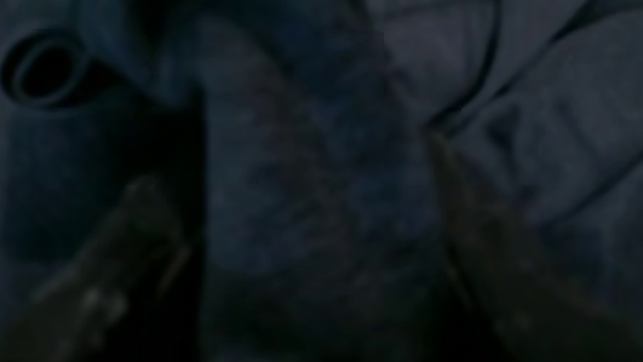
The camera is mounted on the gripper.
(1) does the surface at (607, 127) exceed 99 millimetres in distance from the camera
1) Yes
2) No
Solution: 1)
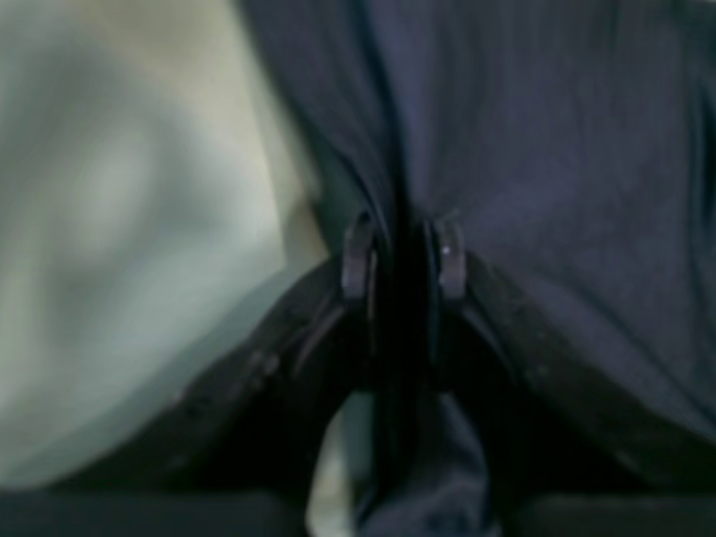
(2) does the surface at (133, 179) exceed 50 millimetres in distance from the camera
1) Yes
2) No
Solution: 1)
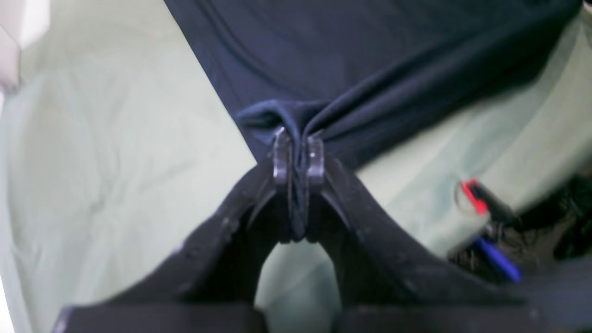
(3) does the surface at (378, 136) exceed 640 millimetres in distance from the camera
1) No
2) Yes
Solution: 1)
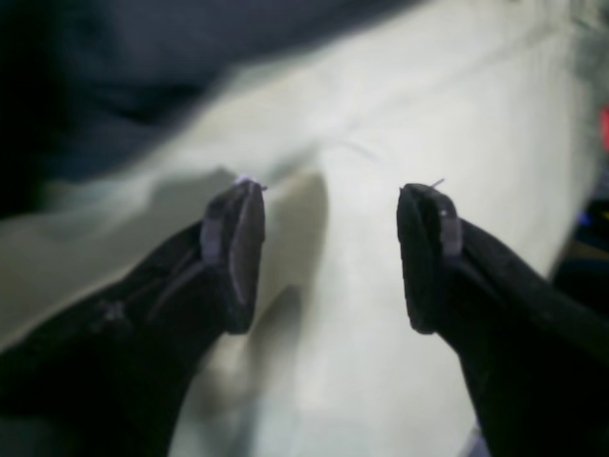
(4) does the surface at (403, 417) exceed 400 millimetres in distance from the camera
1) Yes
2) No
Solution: 2)
